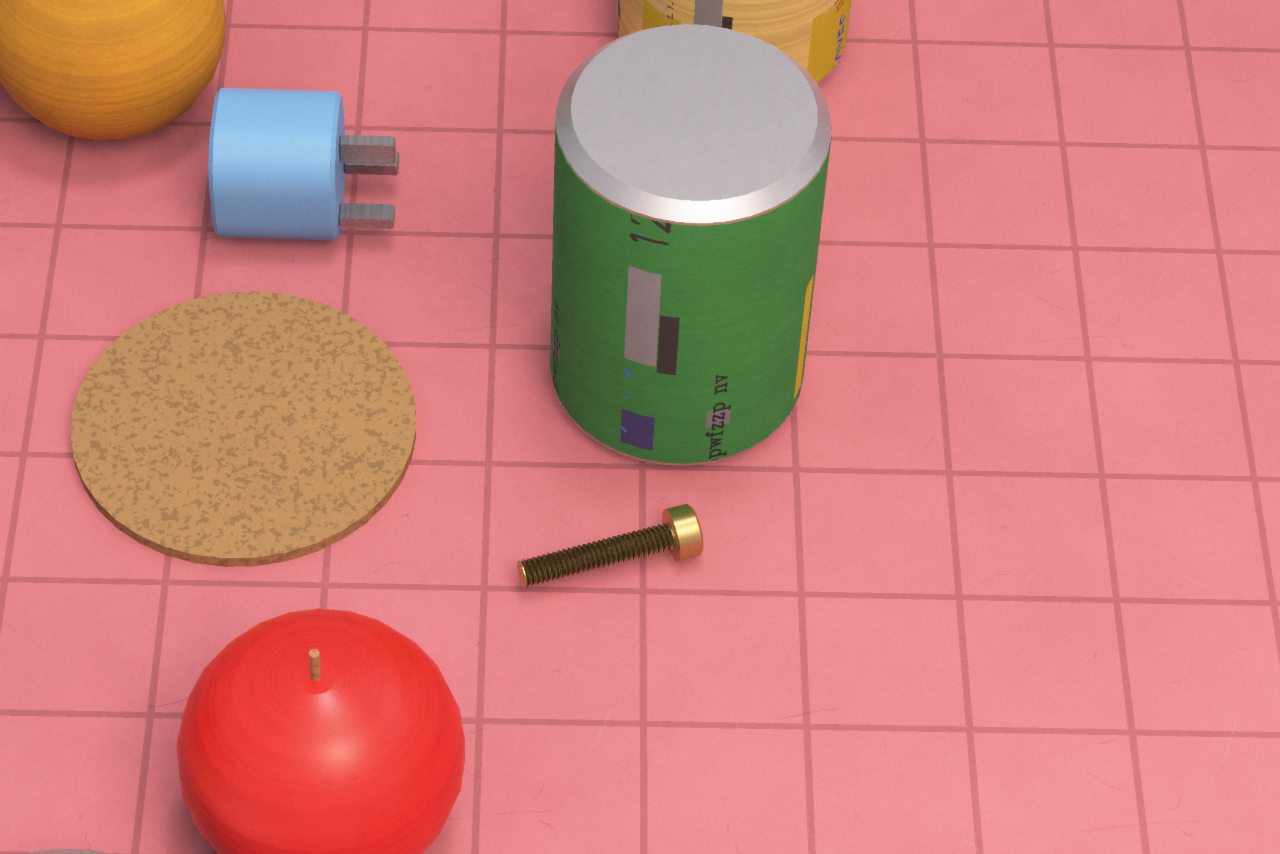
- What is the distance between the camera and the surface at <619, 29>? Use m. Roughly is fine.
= 1.02
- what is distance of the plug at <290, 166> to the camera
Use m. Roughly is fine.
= 0.94
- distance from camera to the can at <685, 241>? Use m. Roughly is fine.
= 0.84
